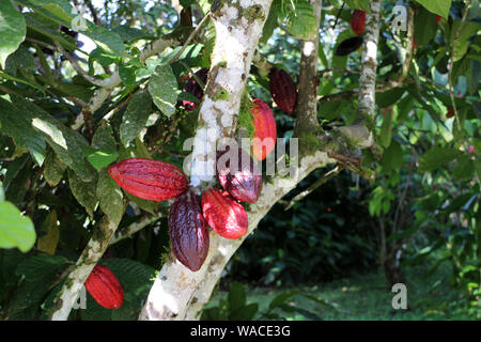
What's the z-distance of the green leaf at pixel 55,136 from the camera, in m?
1.60

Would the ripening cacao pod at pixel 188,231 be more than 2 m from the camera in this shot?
no

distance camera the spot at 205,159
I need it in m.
1.53

